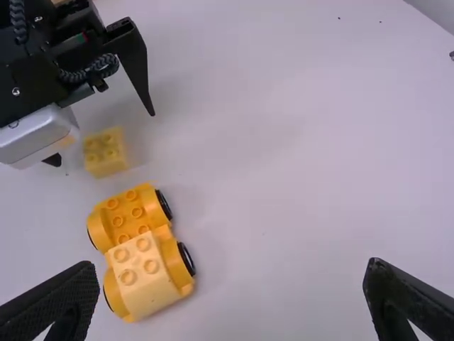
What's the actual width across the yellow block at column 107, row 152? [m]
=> 0.036 m
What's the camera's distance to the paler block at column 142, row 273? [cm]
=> 17.8 cm
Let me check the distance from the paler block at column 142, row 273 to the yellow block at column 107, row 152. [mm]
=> 119 mm
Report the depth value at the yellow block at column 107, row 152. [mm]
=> 245 mm
